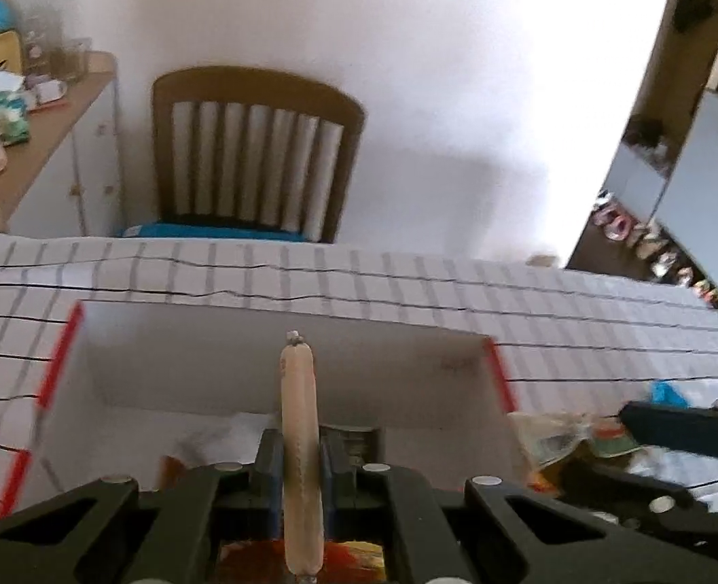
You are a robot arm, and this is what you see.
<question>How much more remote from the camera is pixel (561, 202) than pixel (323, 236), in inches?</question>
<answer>8.5 inches</answer>
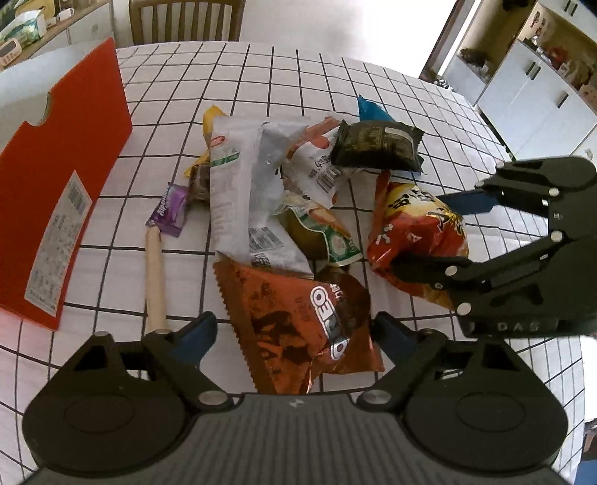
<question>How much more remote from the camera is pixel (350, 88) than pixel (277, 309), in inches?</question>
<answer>7.8 inches</answer>
